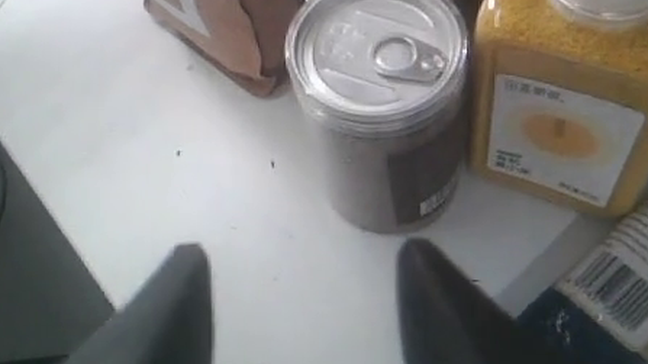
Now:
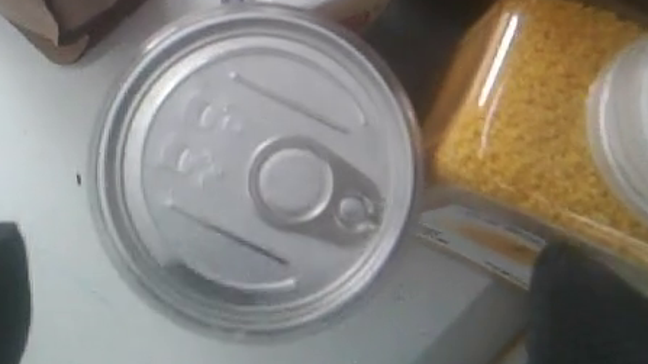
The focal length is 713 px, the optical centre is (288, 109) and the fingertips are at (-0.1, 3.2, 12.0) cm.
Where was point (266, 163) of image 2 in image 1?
[379, 49]
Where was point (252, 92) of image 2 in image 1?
[369, 18]
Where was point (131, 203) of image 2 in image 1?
[308, 71]
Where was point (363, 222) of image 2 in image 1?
[435, 69]
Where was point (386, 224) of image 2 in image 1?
[448, 67]
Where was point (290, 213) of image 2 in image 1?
[394, 70]
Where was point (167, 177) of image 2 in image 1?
[326, 60]
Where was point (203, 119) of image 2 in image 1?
[343, 33]
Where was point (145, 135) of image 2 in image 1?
[313, 42]
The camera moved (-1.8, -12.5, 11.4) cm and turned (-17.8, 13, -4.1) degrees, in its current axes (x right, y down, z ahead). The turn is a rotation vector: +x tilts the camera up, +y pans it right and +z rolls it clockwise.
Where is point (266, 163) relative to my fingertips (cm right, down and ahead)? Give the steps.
In image 1: (379, 49)
Lens distortion: small
Without the rotation = (379, 49) rotated by (17.8, -13, 4.1) degrees = (229, -187)
Shift in y = -187 - 163 = -350 px
Pixels from centre = -187 - 109 = -296 px
Depth = (focal length * move down - pixels from centre * move ahead) / shift = (713 * (-12.5) - (-296) * 11.4) / (-350) = (-8912.5 - (-3374.4)) / (-350) = -5538.1 / (-350) = 15.8 cm
Right of the camera = (x - centre x) * depth / focal length = (266 - 288) * 15.8 / 713 = -0.5 cm
Down from the camera = (y - centre y) * depth / focal length = (163 - 109) * 15.8 / 713 = 1.2 cm
From the fingertips = (right, down, depth) - fingertips = (-0.5, 1.2, 15.8) - (-0.1, 3.2, 12.0) = (-0.4, -2.0, 3.8) cm
Would the fingertips close on that exact spot? no
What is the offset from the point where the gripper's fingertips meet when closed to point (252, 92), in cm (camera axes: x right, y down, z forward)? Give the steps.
In image 1: (369, 18)
Lens distortion: small
Without the rotation = (369, 18) rotated by (17.8, -13, 4.1) degrees = (221, -224)
Shift in y = -224 - 92 = -316 px
Pixels from centre = -224 - 109 = -333 px
Depth = (focal length * move down - pixels from centre * move ahead) / shift = (713 * (-12.5) - (-333) * 11.4) / (-316) = (-8912.5 - (-3796.2)) / (-316) = -5116.3 / (-316) = 16.2 cm
Right of the camera = (x - centre x) * depth / focal length = (252 - 288) * 16.2 / 713 = -0.8 cm
Down from the camera = (y - centre y) * depth / focal length = (92 - 109) * 16.2 / 713 = -0.4 cm
From the fingertips = (right, down, depth) - fingertips = (-0.8, -0.4, 16.2) - (-0.1, 3.2, 12.0) = (-0.7, -3.6, 4.2) cm
Would the fingertips close on that exact spot? no
